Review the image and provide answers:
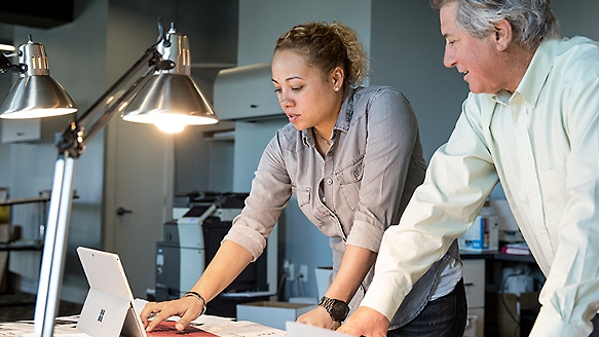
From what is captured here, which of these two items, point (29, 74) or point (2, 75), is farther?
point (2, 75)

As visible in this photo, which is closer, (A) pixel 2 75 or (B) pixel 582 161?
(B) pixel 582 161

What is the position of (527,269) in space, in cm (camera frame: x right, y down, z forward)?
(163, 72, 515)

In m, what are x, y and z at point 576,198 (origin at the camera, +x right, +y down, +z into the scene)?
(0.40, 0.04, 1.05)

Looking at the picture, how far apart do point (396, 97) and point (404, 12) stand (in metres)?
3.72

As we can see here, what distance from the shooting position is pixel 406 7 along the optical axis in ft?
17.5

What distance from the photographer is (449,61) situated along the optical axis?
1.37 m

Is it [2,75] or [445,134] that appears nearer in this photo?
[445,134]

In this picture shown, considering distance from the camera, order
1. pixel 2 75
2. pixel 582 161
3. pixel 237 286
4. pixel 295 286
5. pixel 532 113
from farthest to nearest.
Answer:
pixel 2 75, pixel 295 286, pixel 237 286, pixel 532 113, pixel 582 161

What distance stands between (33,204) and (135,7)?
2.56m

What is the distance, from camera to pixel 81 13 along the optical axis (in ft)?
25.8

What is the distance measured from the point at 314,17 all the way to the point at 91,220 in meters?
3.44

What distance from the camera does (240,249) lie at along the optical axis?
1950mm

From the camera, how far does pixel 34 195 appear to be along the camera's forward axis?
8676mm

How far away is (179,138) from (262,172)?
639 centimetres

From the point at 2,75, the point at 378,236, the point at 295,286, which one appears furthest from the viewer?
the point at 2,75

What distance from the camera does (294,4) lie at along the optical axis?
5.85 m

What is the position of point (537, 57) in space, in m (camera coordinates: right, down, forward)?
(0.43, -0.20, 1.30)

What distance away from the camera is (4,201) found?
713 centimetres

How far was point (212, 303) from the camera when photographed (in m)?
4.55

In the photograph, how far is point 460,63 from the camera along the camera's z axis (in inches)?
53.5

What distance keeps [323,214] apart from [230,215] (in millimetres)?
3370

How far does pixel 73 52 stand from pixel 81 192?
153cm
